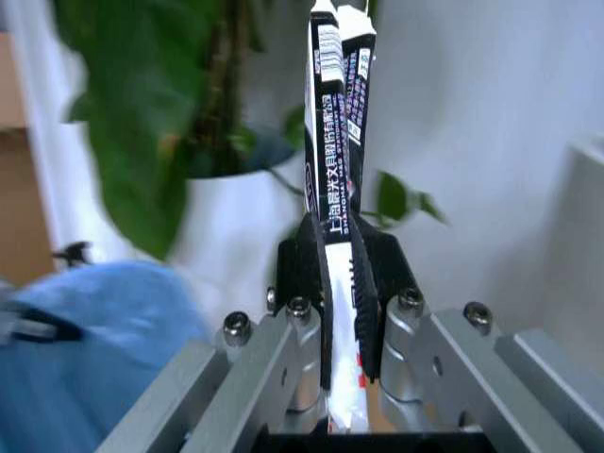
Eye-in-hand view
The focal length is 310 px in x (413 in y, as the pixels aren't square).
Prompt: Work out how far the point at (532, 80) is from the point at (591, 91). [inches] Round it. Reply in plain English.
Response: They're about 3 inches apart.

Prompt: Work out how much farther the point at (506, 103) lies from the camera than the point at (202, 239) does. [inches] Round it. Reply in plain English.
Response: Around 4 inches deeper.

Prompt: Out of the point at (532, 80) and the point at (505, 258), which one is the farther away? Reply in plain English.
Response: My answer is the point at (505, 258).

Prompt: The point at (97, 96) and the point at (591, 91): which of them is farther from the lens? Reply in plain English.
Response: Looks like the point at (591, 91).

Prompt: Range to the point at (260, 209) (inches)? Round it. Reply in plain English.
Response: Maybe 20 inches.

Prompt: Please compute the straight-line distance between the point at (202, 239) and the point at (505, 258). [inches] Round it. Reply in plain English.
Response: Just about 25 inches.

